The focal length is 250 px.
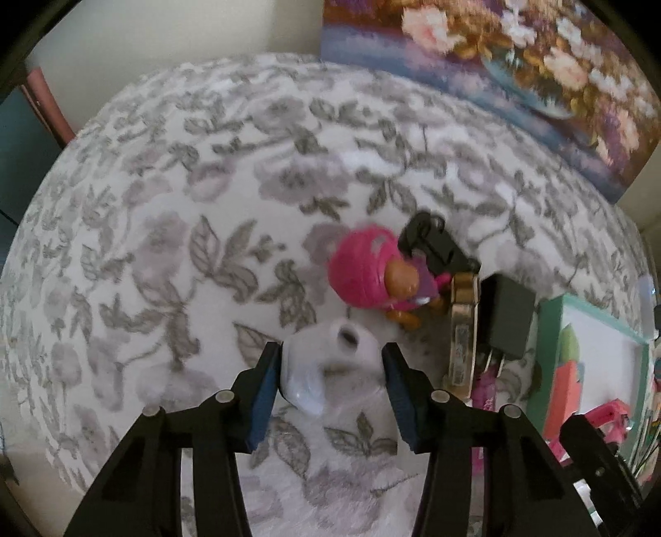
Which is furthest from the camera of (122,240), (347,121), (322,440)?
(347,121)

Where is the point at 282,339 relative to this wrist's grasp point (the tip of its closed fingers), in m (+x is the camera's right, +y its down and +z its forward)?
(-0.029, 0.000, 0.022)

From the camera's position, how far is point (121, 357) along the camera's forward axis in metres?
0.141

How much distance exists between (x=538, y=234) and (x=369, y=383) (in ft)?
0.737

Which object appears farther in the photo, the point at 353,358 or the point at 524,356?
the point at 524,356

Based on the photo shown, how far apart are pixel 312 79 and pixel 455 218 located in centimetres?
25.3

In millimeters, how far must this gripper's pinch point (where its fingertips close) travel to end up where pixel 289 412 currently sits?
50

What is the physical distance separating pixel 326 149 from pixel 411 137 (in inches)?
3.47

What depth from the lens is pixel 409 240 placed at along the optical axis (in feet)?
0.452

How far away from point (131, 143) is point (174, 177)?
5.50 inches

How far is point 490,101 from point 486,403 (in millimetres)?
376

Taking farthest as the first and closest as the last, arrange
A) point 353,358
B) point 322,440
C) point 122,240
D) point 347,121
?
point 347,121, point 122,240, point 322,440, point 353,358

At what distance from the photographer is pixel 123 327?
0.487ft

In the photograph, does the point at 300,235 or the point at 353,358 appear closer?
the point at 353,358

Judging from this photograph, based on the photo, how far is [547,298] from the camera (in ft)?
0.536

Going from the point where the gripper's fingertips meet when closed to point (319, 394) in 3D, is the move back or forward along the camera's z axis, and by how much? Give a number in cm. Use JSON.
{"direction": "back", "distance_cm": 3.0}

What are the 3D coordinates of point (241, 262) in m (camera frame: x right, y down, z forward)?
(-0.060, -0.015, 0.167)

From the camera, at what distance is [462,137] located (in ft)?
0.717

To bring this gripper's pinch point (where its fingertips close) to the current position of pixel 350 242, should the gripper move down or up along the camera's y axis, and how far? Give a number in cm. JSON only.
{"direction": "up", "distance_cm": 5.3}

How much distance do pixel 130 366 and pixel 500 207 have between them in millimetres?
338

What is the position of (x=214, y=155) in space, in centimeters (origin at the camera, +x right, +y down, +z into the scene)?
(-10.9, -12.2, 20.1)

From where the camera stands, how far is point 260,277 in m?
0.165

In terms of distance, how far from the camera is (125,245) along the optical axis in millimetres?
170

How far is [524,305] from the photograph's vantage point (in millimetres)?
134

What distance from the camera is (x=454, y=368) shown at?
0.129 metres

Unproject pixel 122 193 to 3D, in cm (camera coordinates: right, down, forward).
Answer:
(-21.8, -9.5, 18.9)
